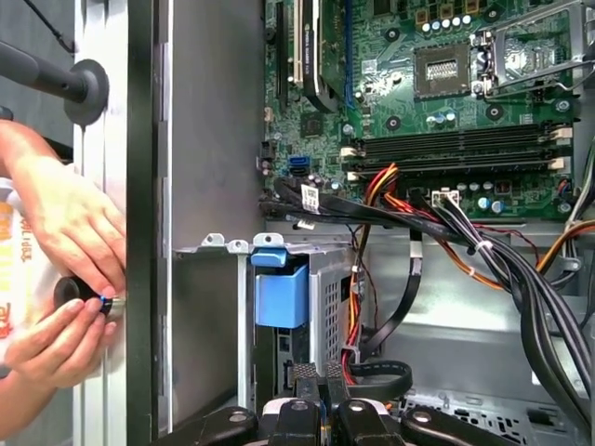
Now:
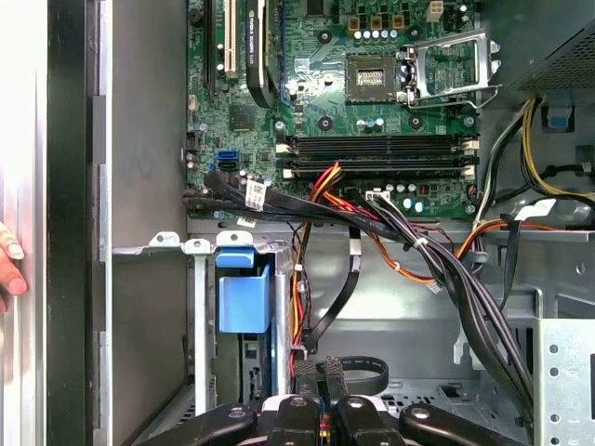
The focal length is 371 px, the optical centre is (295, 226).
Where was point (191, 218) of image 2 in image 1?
[269, 221]
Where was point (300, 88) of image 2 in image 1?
[368, 90]
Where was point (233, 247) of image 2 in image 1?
[268, 248]
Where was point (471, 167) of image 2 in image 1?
[559, 159]
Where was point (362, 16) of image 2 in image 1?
[432, 6]
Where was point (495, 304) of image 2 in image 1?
[573, 319]
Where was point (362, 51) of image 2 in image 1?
[431, 43]
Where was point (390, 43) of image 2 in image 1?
[463, 30]
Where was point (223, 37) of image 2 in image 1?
[293, 51]
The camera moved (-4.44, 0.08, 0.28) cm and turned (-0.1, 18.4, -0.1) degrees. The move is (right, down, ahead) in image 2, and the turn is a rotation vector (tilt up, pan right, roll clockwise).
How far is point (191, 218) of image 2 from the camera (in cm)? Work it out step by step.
Same point in image 1: (269, 221)
Lens distortion: small
Without the rotation = (269, 221) rotated by (0.1, -18.4, 0.1) degrees = (142, 220)
Shift in x = 142 - 191 = -49 px
Pixels from centre = 142 - 295 = -153 px
Depth = (focal length * move right - pixels from centre * move ahead) / shift = (371 * (-4.44) - (-153) * 0.28) / (-49) = (-1647.24 - (-42.84)) / (-49) = -1604.4 / (-49) = 32.7 cm
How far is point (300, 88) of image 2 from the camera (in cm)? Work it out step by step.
Same point in image 1: (368, 90)
Lens distortion: small
Without the rotation = (368, 90) rotated by (0.1, -18.4, 0.1) degrees = (248, 91)
Shift in x = 248 - 300 = -52 px
Pixels from centre = 248 - 295 = -47 px
Depth = (focal length * move right - pixels from centre * move ahead) / shift = (371 * (-4.44) - (-47) * 0.28) / (-52) = (-1647.24 - (-13.16)) / (-52) = -1634.08 / (-52) = 31.4 cm
